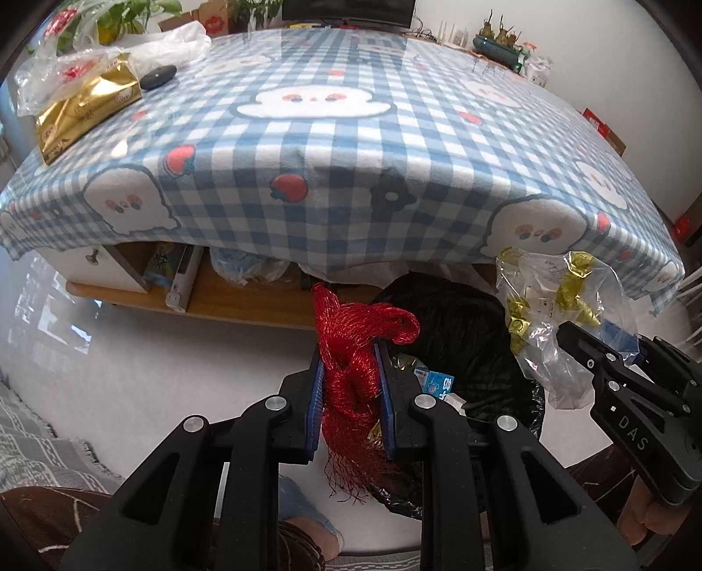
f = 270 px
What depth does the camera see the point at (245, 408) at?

0.478 m.

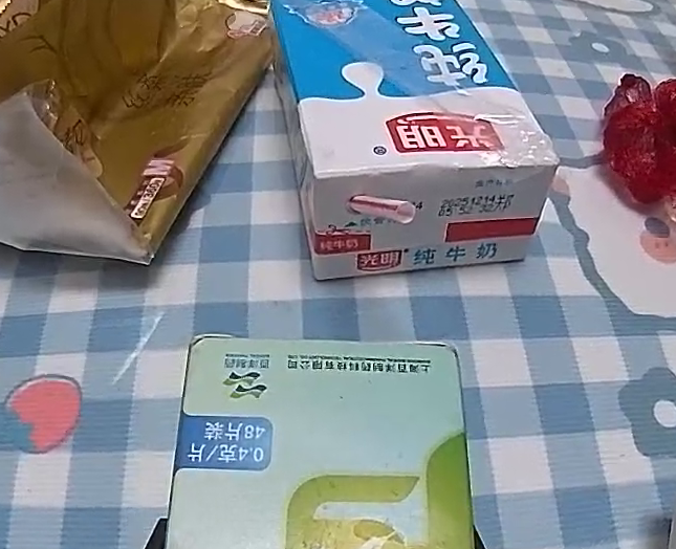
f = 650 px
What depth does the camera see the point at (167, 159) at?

0.196 m.

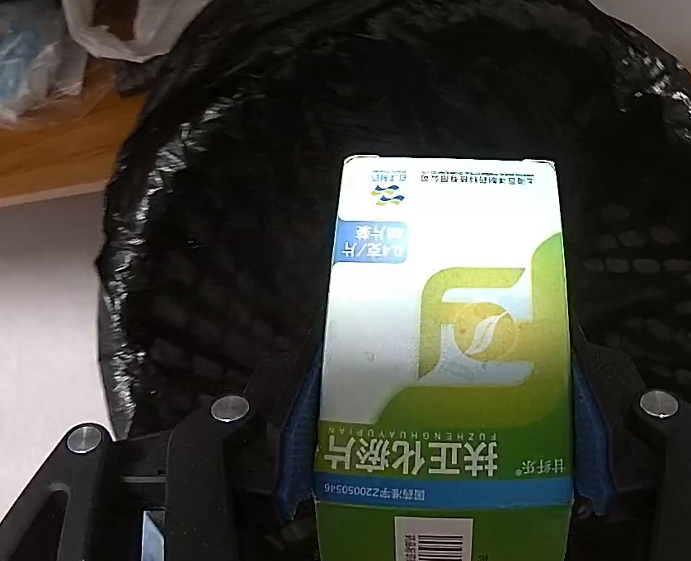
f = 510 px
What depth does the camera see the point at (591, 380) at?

0.083 m.

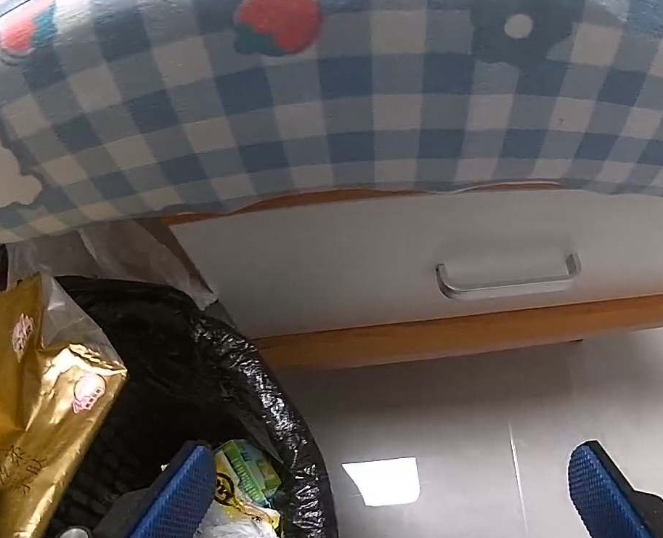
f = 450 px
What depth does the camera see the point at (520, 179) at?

0.161 m.

